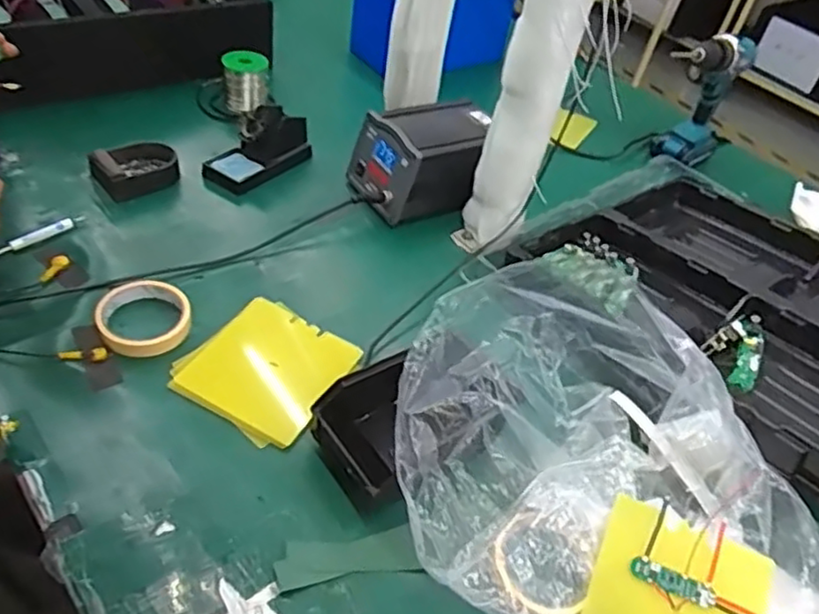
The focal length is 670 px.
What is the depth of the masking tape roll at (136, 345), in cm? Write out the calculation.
Edges: (93, 318), (191, 318)
True size ≈ 10.1 cm
Size in pixels = 191 - 93 = 98 px
Depth = focal length * true size / size in pixels = 670 * 10.1 / 98 = 69.1 cm
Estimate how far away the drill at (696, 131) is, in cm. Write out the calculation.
Edges: (724, 32), (686, 165)
True size ≈ 22.3 cm
Size in pixels = sqrt((724 - 686)^2 + (165 - 32)^2) = 138 px
Depth = focal length * true size / size in pixels = 670 * 22.3 / 138 = 108.3 cm
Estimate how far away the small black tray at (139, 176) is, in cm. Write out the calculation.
Edges: (90, 175), (178, 160)
True size ≈ 11.4 cm
Size in pixels = sqrt((178 - 90)^2 + (175 - 160)^2) = 89 px
Depth = focal length * true size / size in pixels = 670 * 11.4 / 89 = 85.8 cm
